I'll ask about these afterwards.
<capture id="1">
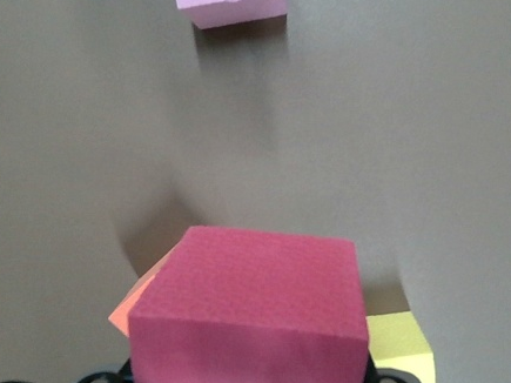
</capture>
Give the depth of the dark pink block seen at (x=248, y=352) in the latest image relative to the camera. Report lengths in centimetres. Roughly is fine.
The distance between the lens and the dark pink block seen at (x=248, y=352) in the latest image is 11 cm.

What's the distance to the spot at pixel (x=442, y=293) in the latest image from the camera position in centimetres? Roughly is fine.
The distance between the lens and the spot at pixel (x=442, y=293) in the latest image is 33 cm.

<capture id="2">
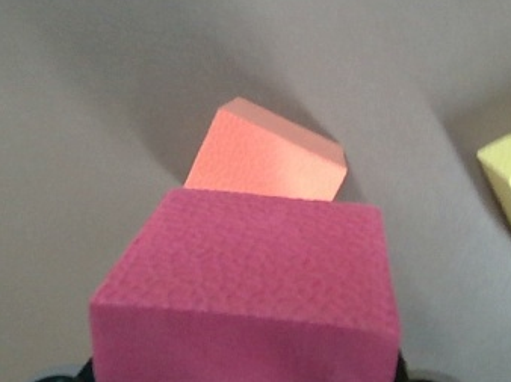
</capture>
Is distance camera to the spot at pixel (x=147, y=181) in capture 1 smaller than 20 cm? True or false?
false

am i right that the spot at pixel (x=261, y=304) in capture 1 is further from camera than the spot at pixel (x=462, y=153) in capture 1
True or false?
false

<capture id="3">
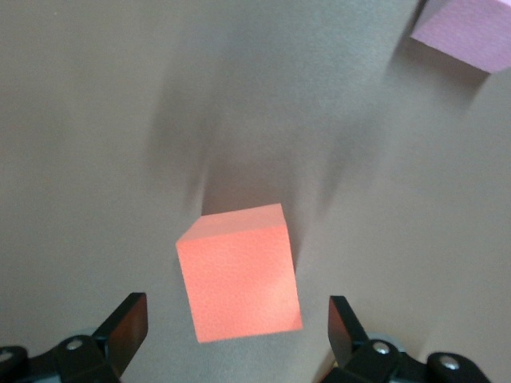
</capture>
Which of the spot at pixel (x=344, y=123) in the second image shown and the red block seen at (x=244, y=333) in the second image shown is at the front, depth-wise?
Out of the spot at pixel (x=344, y=123) in the second image shown and the red block seen at (x=244, y=333) in the second image shown, closest to the camera is the red block seen at (x=244, y=333) in the second image shown.

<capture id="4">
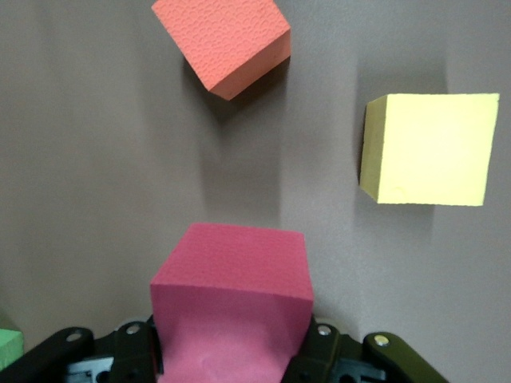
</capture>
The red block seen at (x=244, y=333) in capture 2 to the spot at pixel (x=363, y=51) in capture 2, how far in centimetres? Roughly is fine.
The real-world distance between the red block seen at (x=244, y=333) in capture 2 and the spot at pixel (x=363, y=51) in capture 2 is approximately 21 cm.

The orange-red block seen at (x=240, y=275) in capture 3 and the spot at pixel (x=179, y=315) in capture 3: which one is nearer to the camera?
Between the orange-red block seen at (x=240, y=275) in capture 3 and the spot at pixel (x=179, y=315) in capture 3, the one more in the foreground is the orange-red block seen at (x=240, y=275) in capture 3.

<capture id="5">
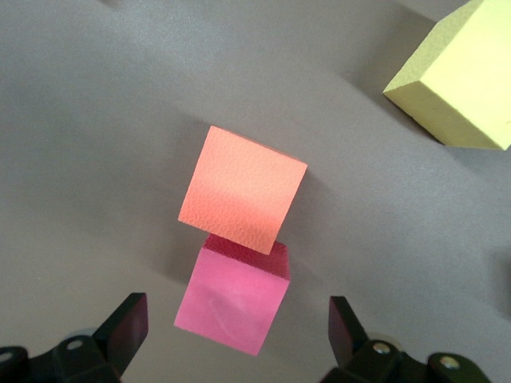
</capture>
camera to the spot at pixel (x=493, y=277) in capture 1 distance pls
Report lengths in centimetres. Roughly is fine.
The camera sees the spot at pixel (x=493, y=277) in capture 1 at a depth of 32 cm.

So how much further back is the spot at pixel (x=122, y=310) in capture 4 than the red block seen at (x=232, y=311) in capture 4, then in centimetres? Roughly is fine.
Relative to the red block seen at (x=232, y=311) in capture 4, the spot at pixel (x=122, y=310) in capture 4 is further back by 18 cm.

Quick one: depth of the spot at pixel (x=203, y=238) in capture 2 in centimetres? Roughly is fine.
From the lens, the spot at pixel (x=203, y=238) in capture 2 is about 14 cm away.

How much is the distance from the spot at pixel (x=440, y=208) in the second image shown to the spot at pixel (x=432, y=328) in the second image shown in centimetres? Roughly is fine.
The straight-line distance between the spot at pixel (x=440, y=208) in the second image shown and the spot at pixel (x=432, y=328) in the second image shown is 7 cm.

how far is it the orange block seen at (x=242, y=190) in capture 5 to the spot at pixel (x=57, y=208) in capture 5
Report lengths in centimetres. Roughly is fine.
The direct distance between the orange block seen at (x=242, y=190) in capture 5 and the spot at pixel (x=57, y=208) in capture 5 works out to 17 cm.

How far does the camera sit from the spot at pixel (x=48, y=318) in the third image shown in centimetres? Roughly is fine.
The z-distance from the camera to the spot at pixel (x=48, y=318) in the third image shown is 24 cm.

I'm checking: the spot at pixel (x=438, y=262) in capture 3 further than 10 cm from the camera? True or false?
true

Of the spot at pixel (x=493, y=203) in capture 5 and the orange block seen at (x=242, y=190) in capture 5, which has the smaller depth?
Between the orange block seen at (x=242, y=190) in capture 5 and the spot at pixel (x=493, y=203) in capture 5, the nearer to the camera turns out to be the orange block seen at (x=242, y=190) in capture 5.

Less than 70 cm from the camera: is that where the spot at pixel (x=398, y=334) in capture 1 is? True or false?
true

